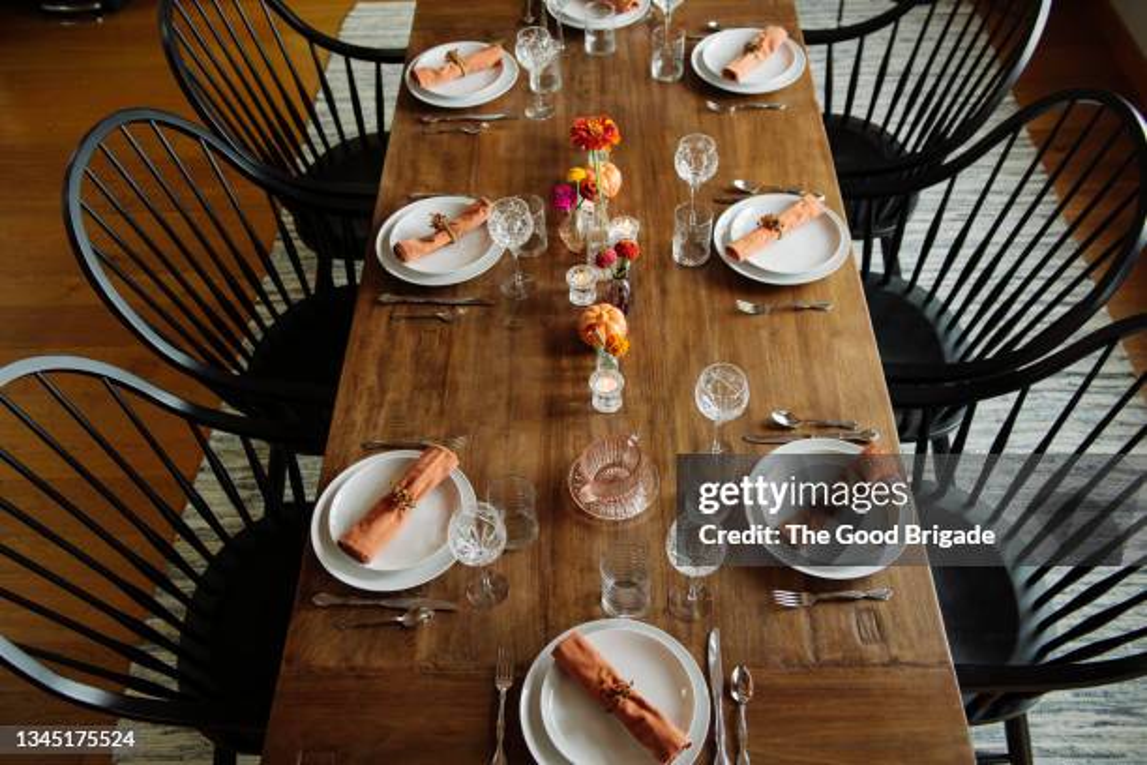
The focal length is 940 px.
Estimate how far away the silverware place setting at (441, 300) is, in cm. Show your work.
Edge pixels: (376, 297), (492, 303)
Actual size ≈ 21.0 cm
Apparent size = √((492 - 376)² + (303 - 297)²) = 116 px
Distance from the camera = focal length × actual size / apparent size = 940 × 21.0 / 116 = 170.2 cm
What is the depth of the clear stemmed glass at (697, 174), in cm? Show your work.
Edge pixels: (692, 132), (692, 207)
Actual size ≈ 14.7 cm
Apparent size = 207 - 132 = 75 px
Distance from the camera = focal length × actual size / apparent size = 940 × 14.7 / 75 = 184.2 cm
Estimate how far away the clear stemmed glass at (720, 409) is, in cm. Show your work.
Edge pixels: (721, 362), (721, 452)
Actual size ≈ 14.2 cm
Apparent size = 452 - 362 = 90 px
Distance from the camera = focal length × actual size / apparent size = 940 × 14.2 / 90 = 148.3 cm
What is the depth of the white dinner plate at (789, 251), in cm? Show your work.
Edge pixels: (712, 239), (851, 240)
Actual size ≈ 26.0 cm
Apparent size = √((851 - 712)² + (240 - 239)²) = 139 px
Distance from the camera = focal length × actual size / apparent size = 940 × 26.0 / 139 = 175.8 cm
